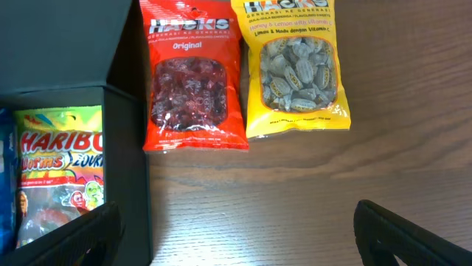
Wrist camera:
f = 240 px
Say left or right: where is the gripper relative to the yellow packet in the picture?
left

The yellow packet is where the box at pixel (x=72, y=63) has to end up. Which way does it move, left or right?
right

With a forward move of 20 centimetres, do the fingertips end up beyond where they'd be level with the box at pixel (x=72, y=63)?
yes

